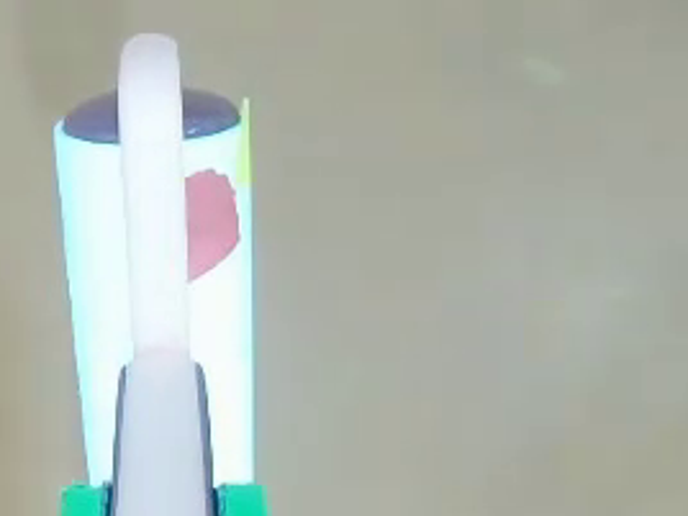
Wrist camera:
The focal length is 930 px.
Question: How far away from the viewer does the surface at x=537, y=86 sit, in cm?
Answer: About 48.4 cm

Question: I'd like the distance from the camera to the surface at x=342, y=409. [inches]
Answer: About 18.9 in

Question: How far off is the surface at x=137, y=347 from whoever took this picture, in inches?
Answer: About 6.4 in

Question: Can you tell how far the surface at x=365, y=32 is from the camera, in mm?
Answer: About 440 mm

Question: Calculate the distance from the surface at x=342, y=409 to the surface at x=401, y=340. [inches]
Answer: About 1.9 in

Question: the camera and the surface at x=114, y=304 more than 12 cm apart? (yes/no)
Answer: Yes

